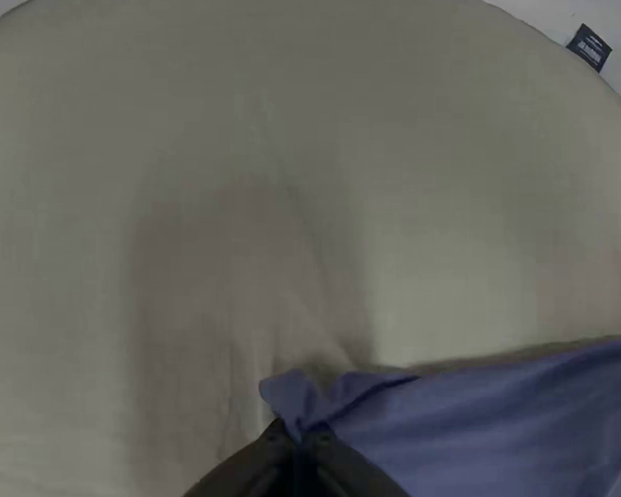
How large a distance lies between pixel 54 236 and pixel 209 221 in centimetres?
9.8

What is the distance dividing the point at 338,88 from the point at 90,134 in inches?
6.76

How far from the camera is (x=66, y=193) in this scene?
0.452 feet

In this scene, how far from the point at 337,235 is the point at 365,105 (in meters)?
0.106

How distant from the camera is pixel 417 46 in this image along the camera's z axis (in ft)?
0.822

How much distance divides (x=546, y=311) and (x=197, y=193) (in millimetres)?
217

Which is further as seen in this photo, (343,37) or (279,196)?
(343,37)

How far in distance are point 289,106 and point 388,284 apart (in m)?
0.126

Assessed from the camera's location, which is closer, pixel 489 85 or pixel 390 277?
pixel 390 277

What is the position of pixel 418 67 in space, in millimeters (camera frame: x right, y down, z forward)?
(96, -167, 229)

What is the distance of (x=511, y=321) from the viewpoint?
14.0 cm

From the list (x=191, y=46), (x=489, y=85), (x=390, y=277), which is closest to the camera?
(x=390, y=277)

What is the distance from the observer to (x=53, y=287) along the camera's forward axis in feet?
0.416

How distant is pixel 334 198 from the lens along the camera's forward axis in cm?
15.3

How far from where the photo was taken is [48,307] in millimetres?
124

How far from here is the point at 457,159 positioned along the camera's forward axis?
0.182m

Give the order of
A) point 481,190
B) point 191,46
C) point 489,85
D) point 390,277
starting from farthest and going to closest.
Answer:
point 489,85 > point 191,46 > point 481,190 > point 390,277

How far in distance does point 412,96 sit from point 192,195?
0.175m

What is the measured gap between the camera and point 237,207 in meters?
0.145

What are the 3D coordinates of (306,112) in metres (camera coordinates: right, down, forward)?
(-0.002, -0.087, 0.178)

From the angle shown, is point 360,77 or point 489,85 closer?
point 360,77

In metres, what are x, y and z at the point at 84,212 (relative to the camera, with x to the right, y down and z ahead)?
(-0.126, -0.026, 0.136)

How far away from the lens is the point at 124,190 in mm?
142
